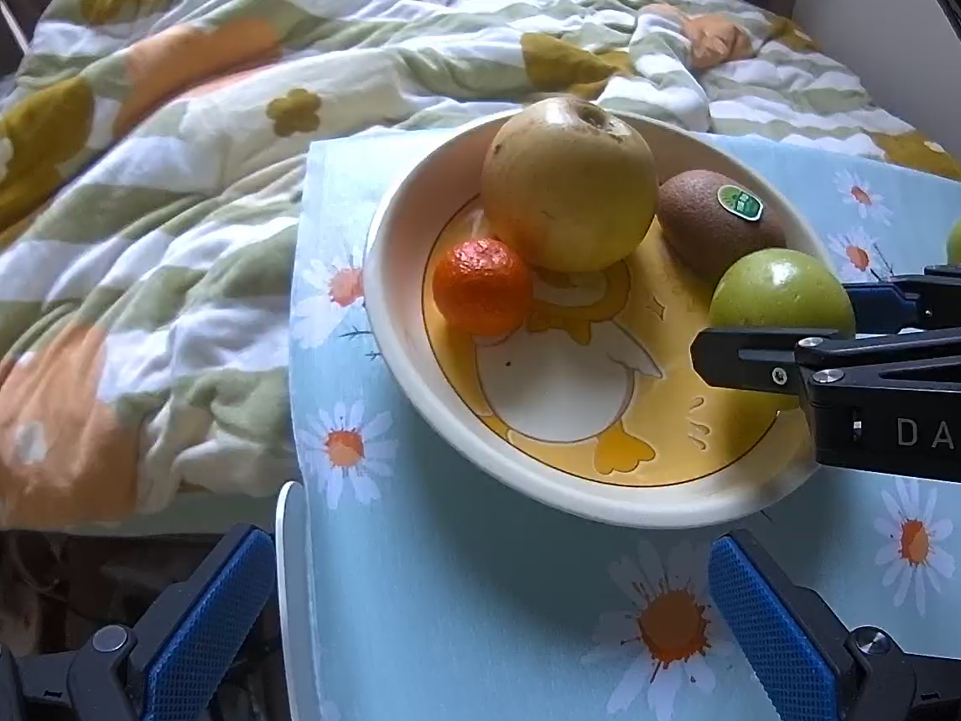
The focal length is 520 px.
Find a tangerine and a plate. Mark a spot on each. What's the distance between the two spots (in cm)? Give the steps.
Tangerine: at (483, 285), depth ≈ 17.0 cm
Plate: at (397, 365), depth ≈ 15.4 cm
Difference across the image ≈ 3.7 cm
Depth difference = 17.0 - 15.4 = 1.6 cm
Total distance = sqrt(difference across the image^2 + depth difference^2) = sqrt(3.7^2 + 1.6^2) = 4.0 cm
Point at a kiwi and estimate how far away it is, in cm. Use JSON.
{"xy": [720, 214], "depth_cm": 19.1}
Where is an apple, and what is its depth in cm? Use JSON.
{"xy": [781, 289], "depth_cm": 14.8}
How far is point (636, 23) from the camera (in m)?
0.674
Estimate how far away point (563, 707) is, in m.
0.141
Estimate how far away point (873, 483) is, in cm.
18.3
